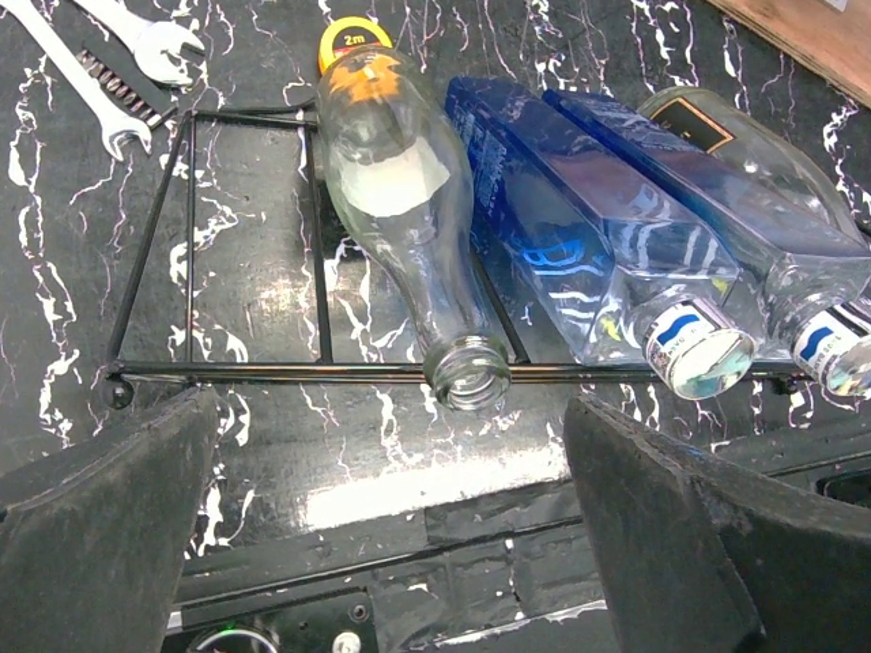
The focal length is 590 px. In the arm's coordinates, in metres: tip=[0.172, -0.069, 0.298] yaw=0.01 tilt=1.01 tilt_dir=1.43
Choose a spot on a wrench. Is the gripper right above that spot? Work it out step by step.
Wrench: at (121, 125)
Spot straight below the gripper: (301, 401)
Offset right in the image ≈ -0.132 m
Offset up in the image ≈ 0.193 m
Image right, in the arm's axes = (cos(yaw), sin(yaw)) = (cos(0.01), sin(0.01)) = (1.000, 0.010)
Image up, in the arm's axes = (-sin(yaw), cos(yaw)) = (-0.010, 1.000)
Move = offset right × image right + offset up × image up = -0.132 × (1.000, 0.010) + 0.193 × (-0.010, 1.000) = (-0.134, 0.192) m
New position = tip + move = (0.172, -0.069) + (-0.134, 0.192) = (0.038, 0.123) m
Length of the move = √((-0.134)² + 0.192²) = 0.234 m
Lined up (within 0.02 m)? 0.234 ≥ 0.02, so no
